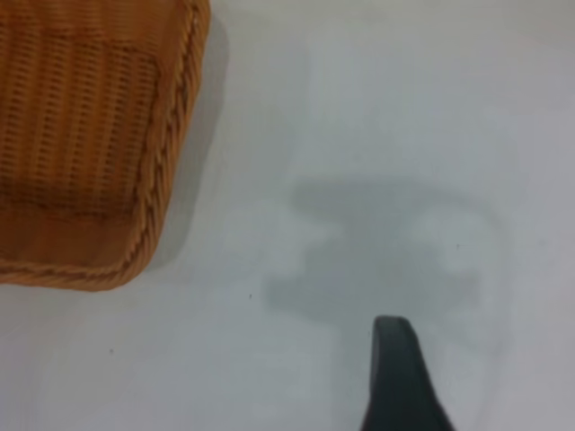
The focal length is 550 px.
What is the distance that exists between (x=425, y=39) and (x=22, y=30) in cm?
29.2

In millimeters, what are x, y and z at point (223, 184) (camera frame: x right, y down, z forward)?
(-45, -27, 410)

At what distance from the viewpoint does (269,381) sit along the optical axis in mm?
412

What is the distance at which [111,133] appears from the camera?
1.297 ft

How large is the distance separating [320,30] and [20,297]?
29.7 centimetres

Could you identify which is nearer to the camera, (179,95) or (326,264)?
(179,95)

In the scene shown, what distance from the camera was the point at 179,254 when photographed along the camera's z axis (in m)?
0.409

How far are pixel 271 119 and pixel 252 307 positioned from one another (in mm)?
142

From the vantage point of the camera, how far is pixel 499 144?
418 millimetres

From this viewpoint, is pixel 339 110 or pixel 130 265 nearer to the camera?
pixel 130 265

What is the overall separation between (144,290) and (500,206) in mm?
276

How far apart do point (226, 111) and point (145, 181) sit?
0.115 metres

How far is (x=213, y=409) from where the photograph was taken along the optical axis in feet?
1.347

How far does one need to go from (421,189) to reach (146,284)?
219 millimetres

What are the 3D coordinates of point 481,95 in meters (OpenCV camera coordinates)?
(0.150, -0.094, 0.417)

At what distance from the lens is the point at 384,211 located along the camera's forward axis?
41.5cm

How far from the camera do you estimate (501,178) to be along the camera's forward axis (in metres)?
0.418

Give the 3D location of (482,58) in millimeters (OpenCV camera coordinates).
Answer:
(151, -122, 417)

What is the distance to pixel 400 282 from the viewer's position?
416mm

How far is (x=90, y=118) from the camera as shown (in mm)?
394
